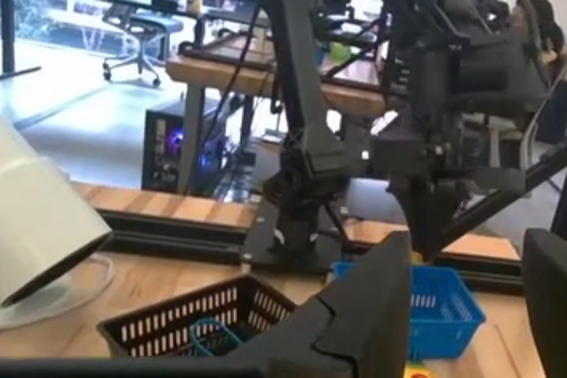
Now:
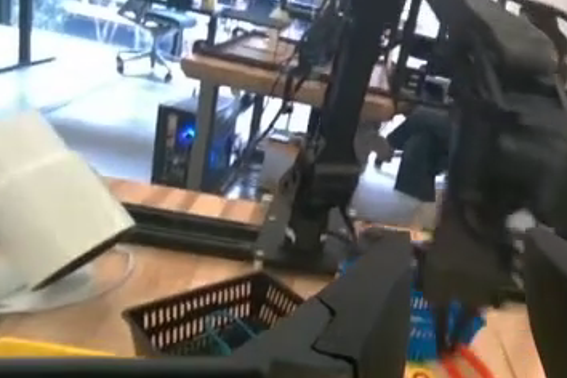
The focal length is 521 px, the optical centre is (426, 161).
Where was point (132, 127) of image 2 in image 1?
[120, 134]
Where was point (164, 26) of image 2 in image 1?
[150, 31]
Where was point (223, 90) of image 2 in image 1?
[210, 92]
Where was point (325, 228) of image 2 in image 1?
[316, 227]
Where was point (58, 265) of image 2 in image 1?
[28, 277]
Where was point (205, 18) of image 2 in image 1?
[192, 21]
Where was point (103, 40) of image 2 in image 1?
[90, 49]
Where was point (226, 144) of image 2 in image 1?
[217, 148]
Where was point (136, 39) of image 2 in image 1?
[124, 46]
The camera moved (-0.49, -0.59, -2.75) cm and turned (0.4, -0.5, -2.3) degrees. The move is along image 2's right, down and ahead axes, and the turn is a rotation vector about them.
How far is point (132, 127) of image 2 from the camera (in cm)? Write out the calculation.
In image 1: (120, 134)
Lens distortion: small
Without the rotation = (120, 134) rotated by (-0.4, 0.5, 2.3) degrees = (127, 126)
Disparity in x = 127 − 132 = -5 px, too small to triangulate
Depth ≈ 329.0 cm
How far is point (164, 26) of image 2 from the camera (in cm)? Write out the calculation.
In image 1: (150, 31)
Lens distortion: small
Without the rotation = (150, 31) rotated by (-0.4, 0.5, 2.3) degrees = (162, 25)
Disparity in x = 162 − 164 = -2 px, too small to triangulate
Depth ≈ 394.8 cm
